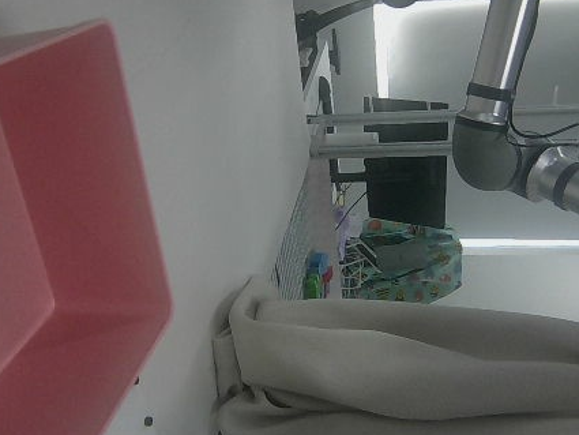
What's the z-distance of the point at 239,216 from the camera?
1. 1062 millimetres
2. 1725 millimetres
1.
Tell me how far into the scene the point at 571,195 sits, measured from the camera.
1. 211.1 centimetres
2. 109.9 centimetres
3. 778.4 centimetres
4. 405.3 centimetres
2.
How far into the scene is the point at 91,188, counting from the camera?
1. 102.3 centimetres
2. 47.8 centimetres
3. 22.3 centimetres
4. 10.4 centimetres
2.
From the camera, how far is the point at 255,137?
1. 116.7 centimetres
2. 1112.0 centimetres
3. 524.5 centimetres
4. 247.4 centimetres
1.
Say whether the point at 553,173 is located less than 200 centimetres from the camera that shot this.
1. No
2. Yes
2.
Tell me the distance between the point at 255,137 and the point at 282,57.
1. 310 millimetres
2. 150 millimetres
1.
